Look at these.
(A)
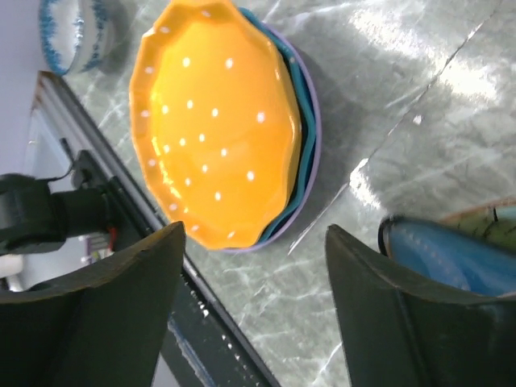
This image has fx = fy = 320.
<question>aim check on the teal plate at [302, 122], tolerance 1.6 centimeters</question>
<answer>no</answer>
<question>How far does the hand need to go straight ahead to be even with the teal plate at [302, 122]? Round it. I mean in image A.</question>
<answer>The teal plate at [302, 122] is 9 centimeters ahead.</answer>
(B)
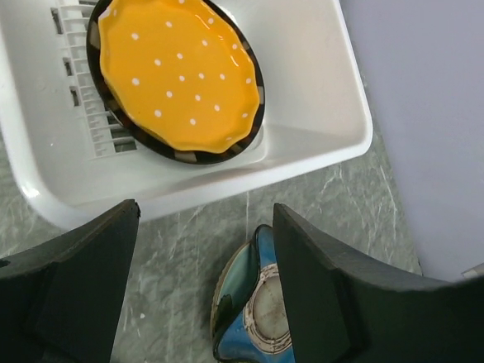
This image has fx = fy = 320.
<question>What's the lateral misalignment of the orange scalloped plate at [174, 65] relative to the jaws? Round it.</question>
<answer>My estimate is 5 centimeters to the left.</answer>
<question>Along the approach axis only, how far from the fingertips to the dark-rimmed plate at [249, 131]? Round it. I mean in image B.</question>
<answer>Around 19 centimeters forward.</answer>
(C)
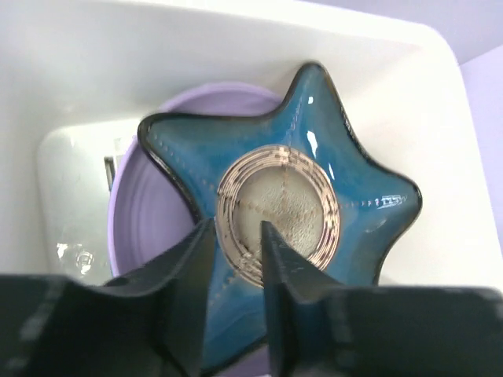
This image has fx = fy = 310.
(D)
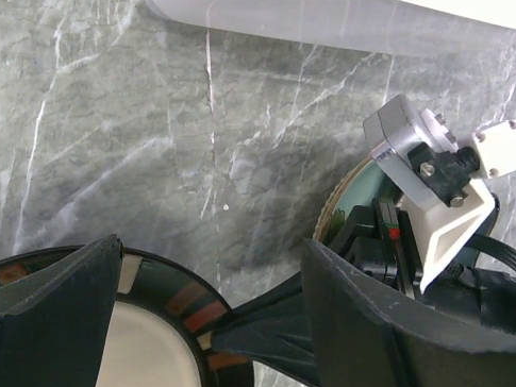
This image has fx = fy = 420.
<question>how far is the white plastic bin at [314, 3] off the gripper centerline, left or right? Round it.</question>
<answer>Should be 5 centimeters to the right.</answer>
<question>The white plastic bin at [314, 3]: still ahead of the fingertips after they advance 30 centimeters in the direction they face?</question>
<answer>no</answer>
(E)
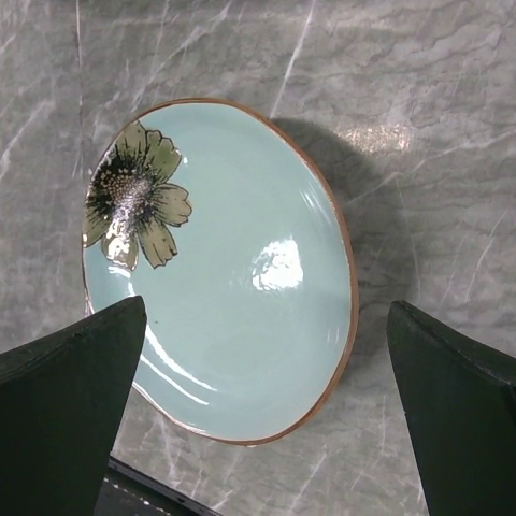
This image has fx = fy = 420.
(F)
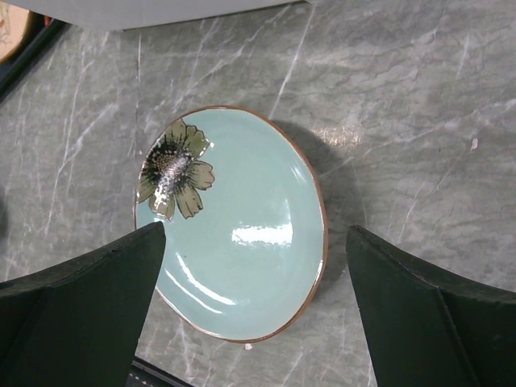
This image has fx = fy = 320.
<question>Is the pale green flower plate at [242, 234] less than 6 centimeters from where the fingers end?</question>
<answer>no</answer>
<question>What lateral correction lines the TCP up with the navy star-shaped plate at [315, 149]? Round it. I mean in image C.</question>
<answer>Maybe 6 centimeters to the right.</answer>
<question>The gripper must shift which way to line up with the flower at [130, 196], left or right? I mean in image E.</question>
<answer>Left.</answer>
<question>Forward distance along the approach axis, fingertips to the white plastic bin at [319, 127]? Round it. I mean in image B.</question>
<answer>22 centimeters.</answer>
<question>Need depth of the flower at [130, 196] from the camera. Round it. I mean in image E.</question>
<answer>About 27 centimeters from the camera.</answer>
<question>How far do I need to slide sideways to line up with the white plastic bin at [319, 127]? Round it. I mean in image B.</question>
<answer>That's 13 centimeters to the right.</answer>
